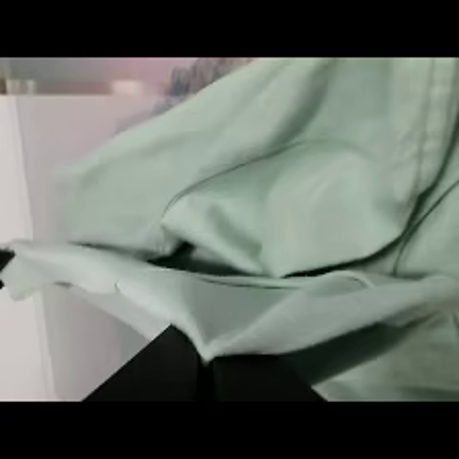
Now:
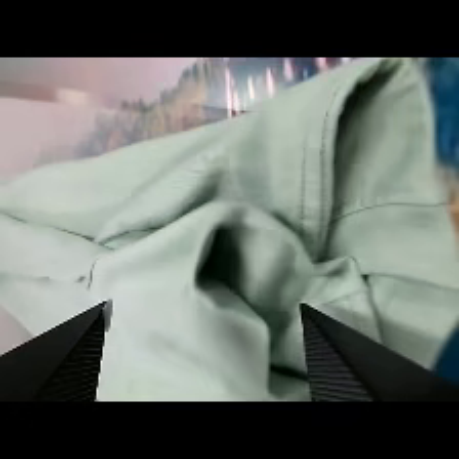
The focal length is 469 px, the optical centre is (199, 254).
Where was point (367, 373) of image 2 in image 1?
on the gripper
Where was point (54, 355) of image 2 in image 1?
on the gripper
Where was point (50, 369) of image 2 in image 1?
on the gripper
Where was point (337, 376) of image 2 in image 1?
on the gripper
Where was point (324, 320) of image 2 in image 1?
on the gripper
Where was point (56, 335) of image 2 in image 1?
on the gripper
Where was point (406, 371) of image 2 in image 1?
on the gripper
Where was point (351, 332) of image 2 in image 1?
on the gripper
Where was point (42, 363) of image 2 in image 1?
on the gripper
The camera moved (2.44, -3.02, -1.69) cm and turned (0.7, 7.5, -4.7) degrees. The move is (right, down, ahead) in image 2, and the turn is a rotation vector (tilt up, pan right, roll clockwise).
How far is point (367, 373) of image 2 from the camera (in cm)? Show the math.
In image 1: it moves with the camera, so can't triangulate
Depth ≈ 13.8 cm
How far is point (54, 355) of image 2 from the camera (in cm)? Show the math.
In image 1: it moves with the camera, so can't triangulate
Depth ≈ 14.4 cm
